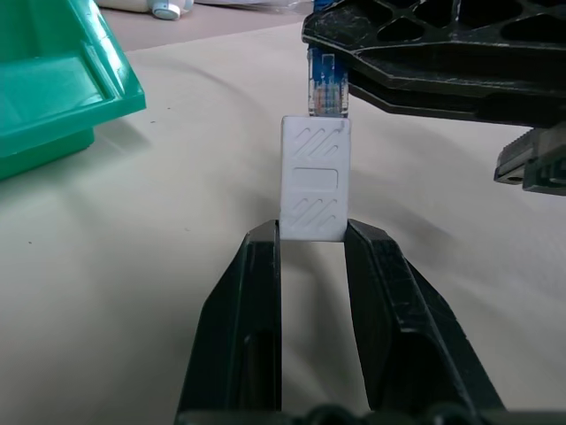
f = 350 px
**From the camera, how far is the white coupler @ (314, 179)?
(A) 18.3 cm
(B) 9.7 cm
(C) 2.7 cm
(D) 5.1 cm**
B

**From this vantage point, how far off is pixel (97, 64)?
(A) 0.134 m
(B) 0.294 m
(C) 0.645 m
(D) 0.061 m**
A

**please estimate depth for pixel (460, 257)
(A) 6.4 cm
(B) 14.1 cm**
B

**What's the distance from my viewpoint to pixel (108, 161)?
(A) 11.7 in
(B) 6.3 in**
B

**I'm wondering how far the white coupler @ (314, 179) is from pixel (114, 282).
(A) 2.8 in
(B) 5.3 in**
A

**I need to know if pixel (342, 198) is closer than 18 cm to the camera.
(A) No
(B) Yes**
B

